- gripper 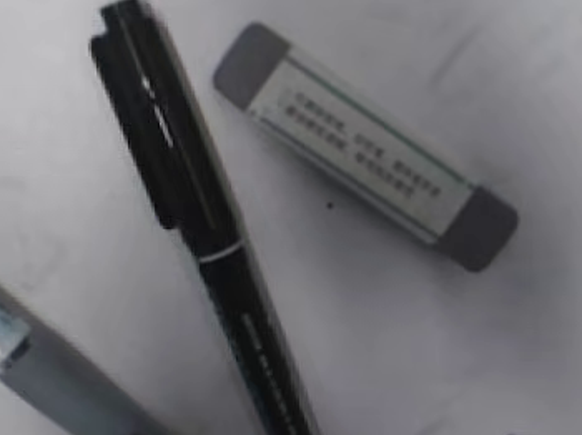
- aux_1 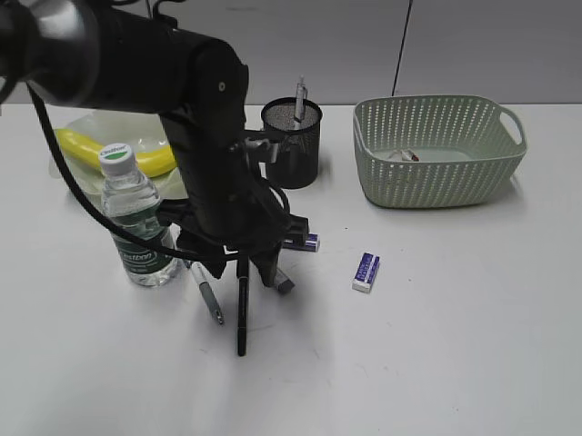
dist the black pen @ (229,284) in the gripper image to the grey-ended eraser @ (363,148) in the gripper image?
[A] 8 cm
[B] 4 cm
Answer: [B]
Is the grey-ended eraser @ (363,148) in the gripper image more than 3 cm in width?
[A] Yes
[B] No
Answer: [B]
